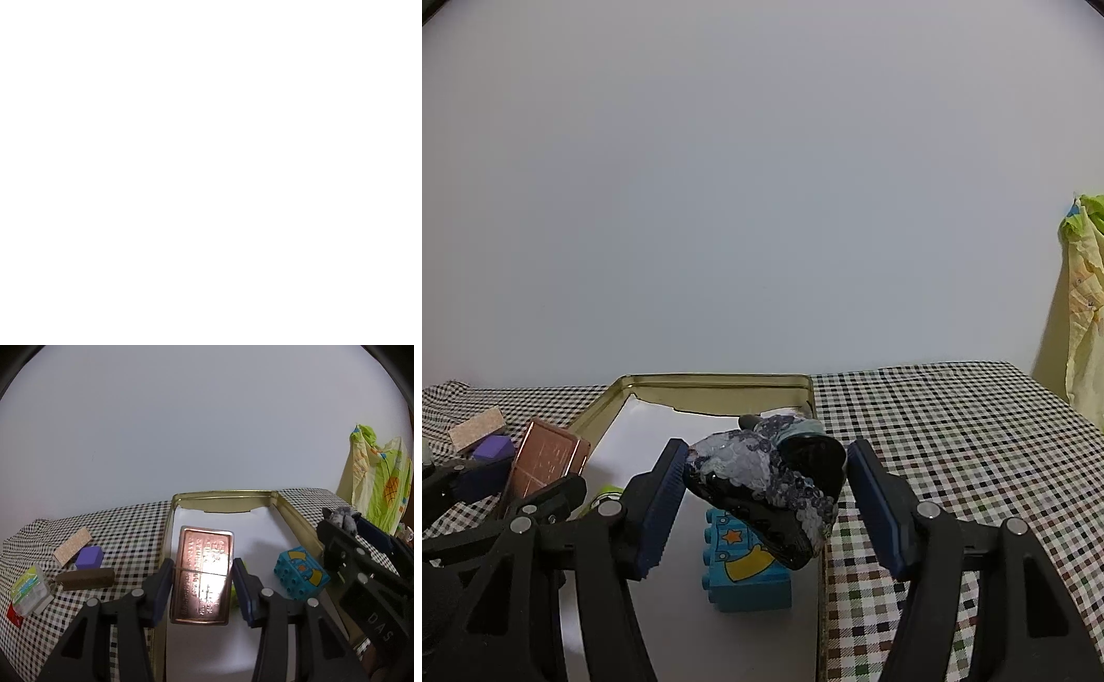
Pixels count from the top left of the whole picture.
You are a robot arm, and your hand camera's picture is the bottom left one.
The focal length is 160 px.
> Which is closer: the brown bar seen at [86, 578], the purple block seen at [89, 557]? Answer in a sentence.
Of the brown bar seen at [86, 578] and the purple block seen at [89, 557], the lower depth value goes to the brown bar.
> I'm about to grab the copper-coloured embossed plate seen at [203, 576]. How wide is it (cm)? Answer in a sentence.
The real-world width of the copper-coloured embossed plate seen at [203, 576] is close to 3.9cm.
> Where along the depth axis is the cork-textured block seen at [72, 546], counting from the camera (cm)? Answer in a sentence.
The cork-textured block seen at [72, 546] has a depth from the camera of 17.6cm.
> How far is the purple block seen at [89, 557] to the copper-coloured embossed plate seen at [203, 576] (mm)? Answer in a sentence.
The Euclidean distance from the purple block seen at [89, 557] to the copper-coloured embossed plate seen at [203, 576] measures 178mm.
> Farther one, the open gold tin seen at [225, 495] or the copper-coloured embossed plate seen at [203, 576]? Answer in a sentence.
Comparing how far the open gold tin seen at [225, 495] and the copper-coloured embossed plate seen at [203, 576] are from the camera, the farther is the open gold tin.
